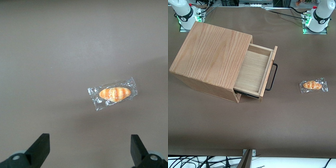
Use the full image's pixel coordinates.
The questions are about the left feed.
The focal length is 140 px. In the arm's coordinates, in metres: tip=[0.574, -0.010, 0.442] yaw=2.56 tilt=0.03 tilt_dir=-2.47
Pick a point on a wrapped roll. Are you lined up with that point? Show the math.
Wrapped roll: at (114, 94)
Where the gripper would land: (95, 82)
Gap right in the picture ≈ 0.081 m
Gap up in the picture ≈ -0.049 m
Picture right, in the arm's axes = (cos(yaw), sin(yaw)) = (cos(2.56), sin(2.56)) = (-0.836, 0.549)
Picture up, in the arm's axes = (-sin(yaw), cos(yaw)) = (-0.549, -0.836)
Move = gap right × picture right + gap up × picture up = 0.081 × (-0.836, 0.549) + (-0.049) × (-0.549, -0.836) = (-0.041, 0.085) m
Target = tip + move = (0.574, -0.010) + (-0.041, 0.085) = (0.533, 0.075) m
Distance to move = √((-0.041)² + 0.085²) = 0.094 m
Lined up (within 0.02 m)? 0.094 ≥ 0.02, so no
